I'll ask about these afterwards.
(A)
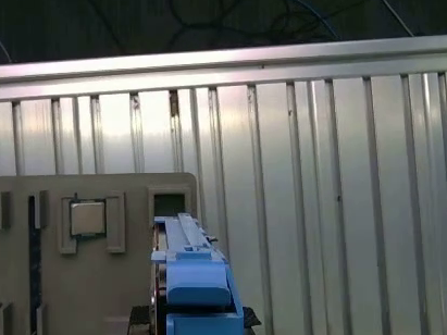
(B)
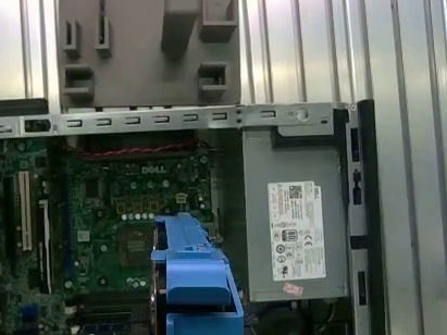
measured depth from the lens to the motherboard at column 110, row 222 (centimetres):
48
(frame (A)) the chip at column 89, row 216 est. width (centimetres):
3
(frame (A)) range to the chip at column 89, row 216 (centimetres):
42
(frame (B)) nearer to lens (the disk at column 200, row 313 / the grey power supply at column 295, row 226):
disk
